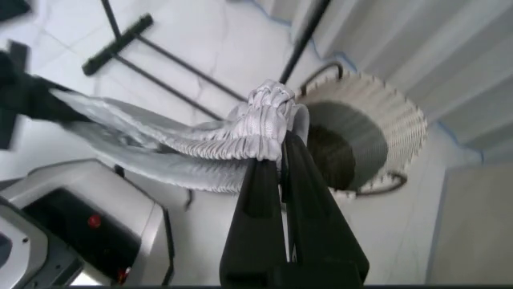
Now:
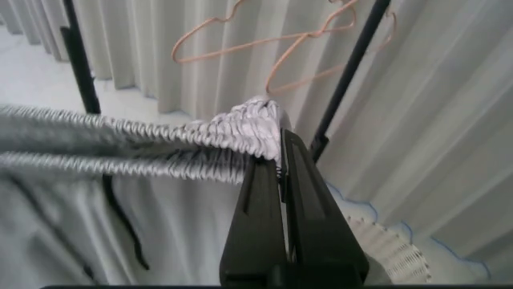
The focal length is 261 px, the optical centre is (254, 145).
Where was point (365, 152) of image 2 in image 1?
[395, 19]
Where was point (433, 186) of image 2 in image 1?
[459, 64]
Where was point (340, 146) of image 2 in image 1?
[367, 11]
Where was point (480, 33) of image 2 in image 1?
out of view
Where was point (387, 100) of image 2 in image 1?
out of view
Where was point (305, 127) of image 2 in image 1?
out of view
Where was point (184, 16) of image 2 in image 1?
out of view
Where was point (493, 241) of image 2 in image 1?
[500, 128]
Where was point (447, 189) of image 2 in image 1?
[475, 68]
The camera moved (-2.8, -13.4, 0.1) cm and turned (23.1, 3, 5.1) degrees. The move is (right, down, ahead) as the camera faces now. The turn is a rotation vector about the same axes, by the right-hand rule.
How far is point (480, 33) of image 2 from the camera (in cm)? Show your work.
In image 1: out of view, so can't triangulate
Depth by eye ≈ 81.0 cm
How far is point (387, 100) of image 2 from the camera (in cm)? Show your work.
In image 1: out of view, so can't triangulate
Depth by eye ≈ 105.2 cm
